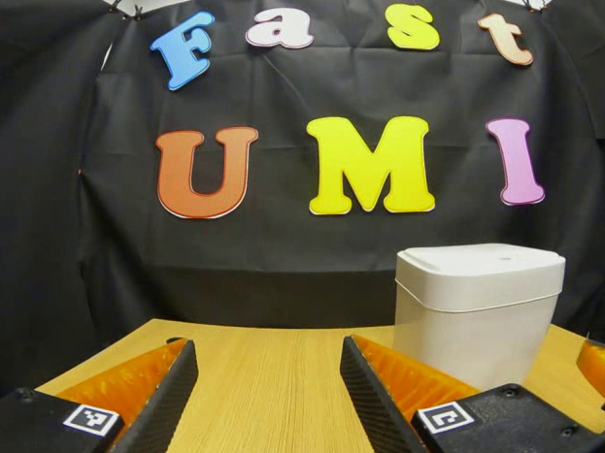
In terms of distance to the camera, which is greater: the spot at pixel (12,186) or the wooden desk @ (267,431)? the spot at pixel (12,186)
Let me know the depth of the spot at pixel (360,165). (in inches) About 31.9 inches from the camera.
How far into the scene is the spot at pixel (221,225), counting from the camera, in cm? Roughly 79.8 centimeters.
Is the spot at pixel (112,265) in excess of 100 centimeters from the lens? no
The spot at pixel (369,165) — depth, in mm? Its depth is about 811 millimeters.
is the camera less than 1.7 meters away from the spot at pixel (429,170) yes
